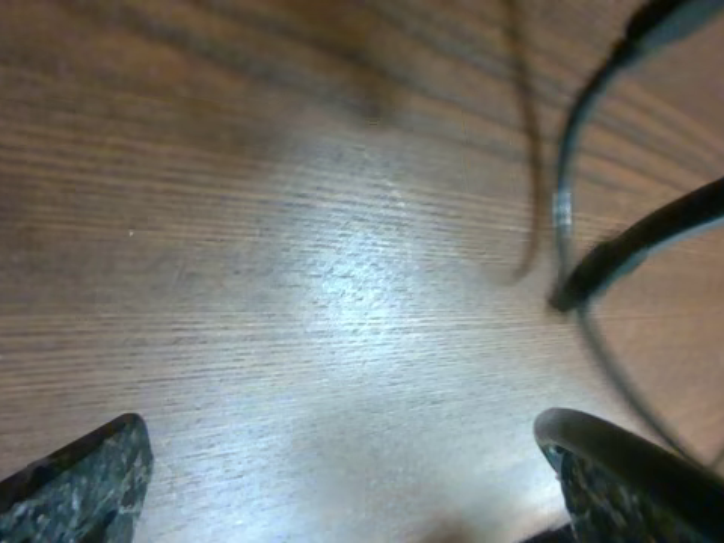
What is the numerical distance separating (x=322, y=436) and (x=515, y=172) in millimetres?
121

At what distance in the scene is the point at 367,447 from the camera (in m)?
0.210

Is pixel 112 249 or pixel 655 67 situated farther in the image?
pixel 655 67

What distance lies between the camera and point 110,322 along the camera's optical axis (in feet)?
0.402

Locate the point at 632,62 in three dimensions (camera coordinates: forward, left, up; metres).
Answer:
(0.170, -0.096, 0.074)

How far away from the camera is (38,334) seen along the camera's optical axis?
0.378 feet

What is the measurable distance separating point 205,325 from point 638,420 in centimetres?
38.1

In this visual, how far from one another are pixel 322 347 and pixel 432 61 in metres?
0.094

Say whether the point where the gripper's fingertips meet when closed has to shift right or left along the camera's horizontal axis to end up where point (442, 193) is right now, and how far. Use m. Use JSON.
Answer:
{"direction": "right", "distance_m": 0.026}

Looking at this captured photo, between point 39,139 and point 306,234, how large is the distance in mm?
66

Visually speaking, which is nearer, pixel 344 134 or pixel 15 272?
pixel 15 272

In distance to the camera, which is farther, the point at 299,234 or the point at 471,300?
the point at 471,300

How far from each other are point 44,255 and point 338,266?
3.00 inches

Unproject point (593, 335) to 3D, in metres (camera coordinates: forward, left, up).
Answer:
(0.267, -0.127, -0.035)

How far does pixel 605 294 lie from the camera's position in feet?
0.819

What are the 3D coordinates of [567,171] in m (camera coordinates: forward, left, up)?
(0.183, -0.077, 0.038)

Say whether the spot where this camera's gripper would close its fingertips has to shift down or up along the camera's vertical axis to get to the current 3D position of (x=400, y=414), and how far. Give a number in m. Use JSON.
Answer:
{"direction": "down", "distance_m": 0.027}

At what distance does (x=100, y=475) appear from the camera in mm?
80

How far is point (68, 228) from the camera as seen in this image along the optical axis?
10.7 cm

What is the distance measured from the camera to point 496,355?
8.86 inches

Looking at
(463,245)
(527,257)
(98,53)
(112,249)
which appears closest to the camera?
(98,53)

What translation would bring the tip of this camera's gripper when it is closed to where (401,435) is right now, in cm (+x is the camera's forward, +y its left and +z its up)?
(12.4, -1.8, -3.9)

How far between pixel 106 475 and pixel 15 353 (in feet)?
0.174

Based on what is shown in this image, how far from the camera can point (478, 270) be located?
0.186 meters

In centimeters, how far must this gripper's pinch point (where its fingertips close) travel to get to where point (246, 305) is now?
6.1

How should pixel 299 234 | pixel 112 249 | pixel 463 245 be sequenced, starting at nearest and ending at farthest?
pixel 112 249 → pixel 299 234 → pixel 463 245

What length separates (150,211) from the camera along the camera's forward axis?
0.373 ft
